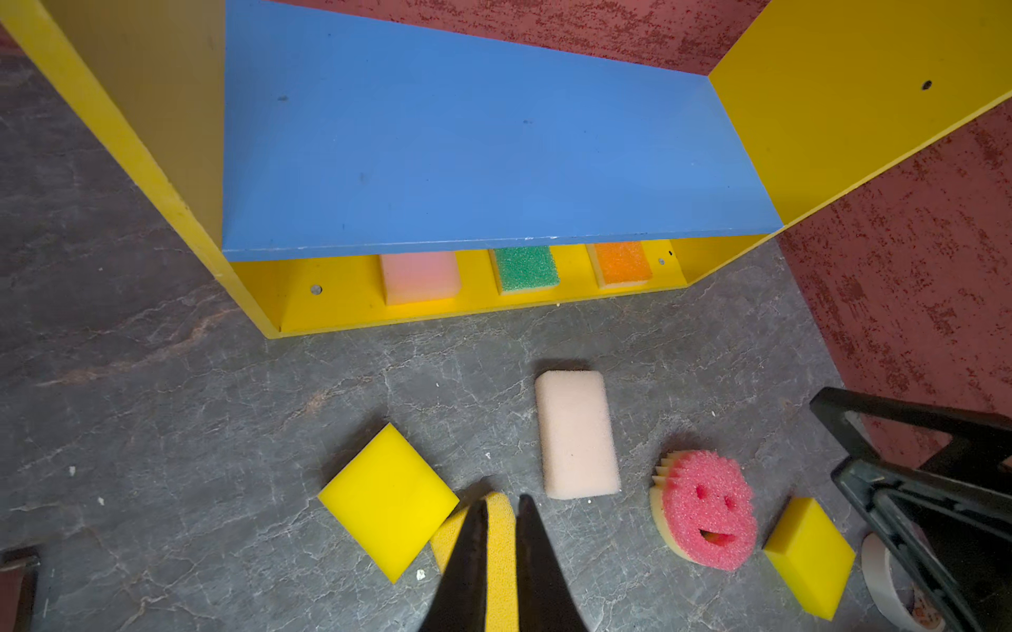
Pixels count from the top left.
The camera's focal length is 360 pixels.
### How far is it from the green sponge @ x=525, y=266 over to the small yellow sponge @ x=809, y=554? (in mm) Tell me briefly.
~422mm

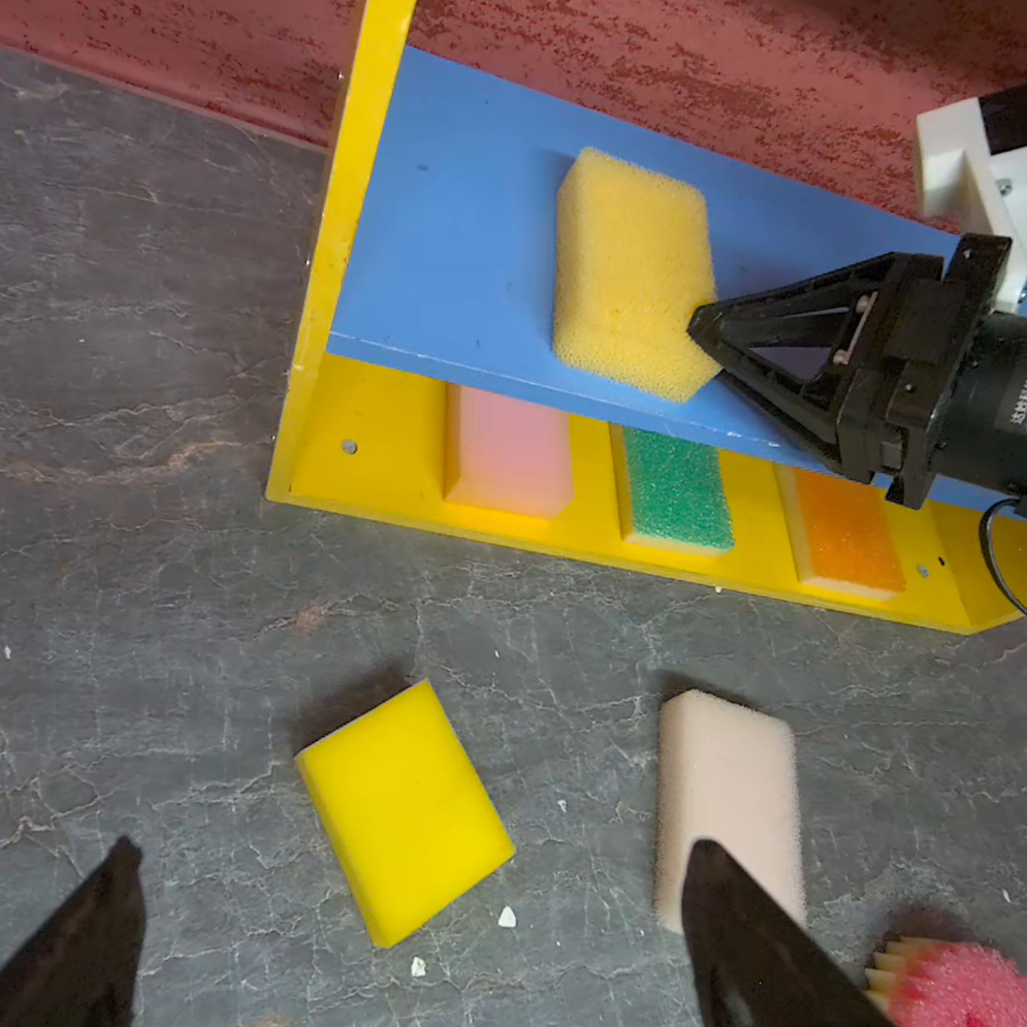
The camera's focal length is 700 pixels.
### How far is it from the small yellow sponge @ x=638, y=278 over to the yellow base tier @ x=370, y=454? (in mm) Tell me briefly.
~180mm

